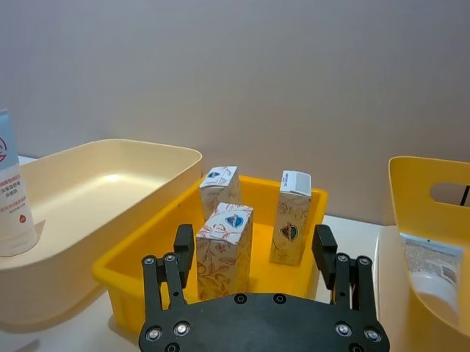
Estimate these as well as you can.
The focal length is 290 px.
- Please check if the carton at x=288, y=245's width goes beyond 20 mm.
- yes
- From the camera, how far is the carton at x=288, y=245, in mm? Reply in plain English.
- Maybe 338 mm.
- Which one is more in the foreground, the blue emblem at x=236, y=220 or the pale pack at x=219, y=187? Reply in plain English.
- The blue emblem, by the look of it.
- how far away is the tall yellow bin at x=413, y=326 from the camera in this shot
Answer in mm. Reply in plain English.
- It's roughly 164 mm from the lens.
